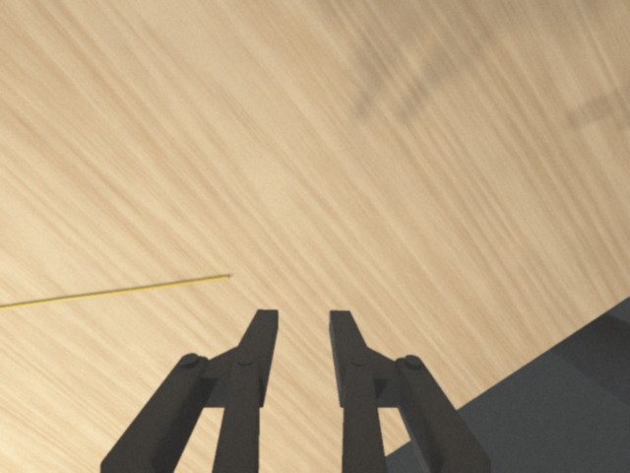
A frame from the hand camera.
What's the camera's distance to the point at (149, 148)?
around 201 millimetres
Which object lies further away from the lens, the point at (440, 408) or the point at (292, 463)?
the point at (292, 463)
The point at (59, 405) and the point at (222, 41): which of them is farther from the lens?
the point at (59, 405)
